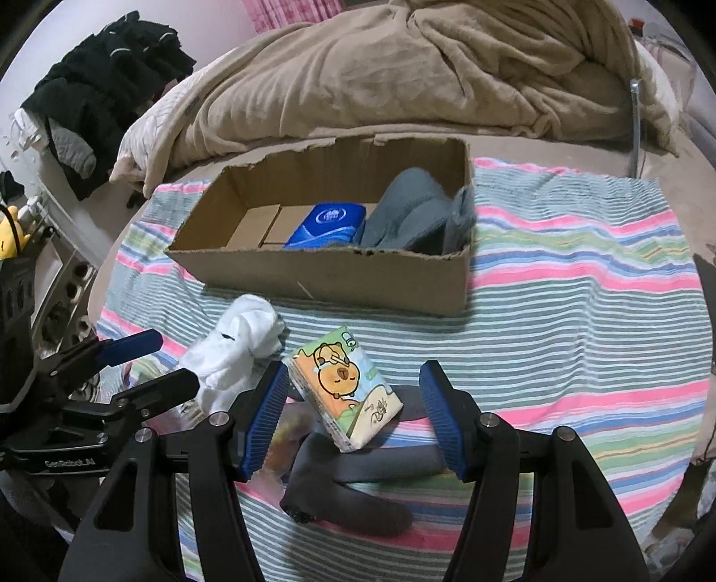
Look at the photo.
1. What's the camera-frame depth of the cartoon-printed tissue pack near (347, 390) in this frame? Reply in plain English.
Estimated at 14.2 centimetres.
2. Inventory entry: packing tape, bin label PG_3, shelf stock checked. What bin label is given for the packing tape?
PG_3
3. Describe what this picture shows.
A black robot gripper with blue finger pads is over a striped cloth on a bed, with a cartoon-printed pack, some dark grey and white fabric items, and an open cardboard box holding a blue pack and grey cloth.
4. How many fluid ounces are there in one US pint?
There are 16 US fluid ounces in one US pint.
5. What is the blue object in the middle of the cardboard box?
It is a small blue pack with a white logo on it.
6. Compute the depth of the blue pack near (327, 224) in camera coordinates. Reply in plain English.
22.1 centimetres, roughly.
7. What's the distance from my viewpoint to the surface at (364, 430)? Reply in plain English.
Estimated at 13.4 centimetres.
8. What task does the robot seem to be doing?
It seems to be picking up items from the bed and putting them into the cardboard box.
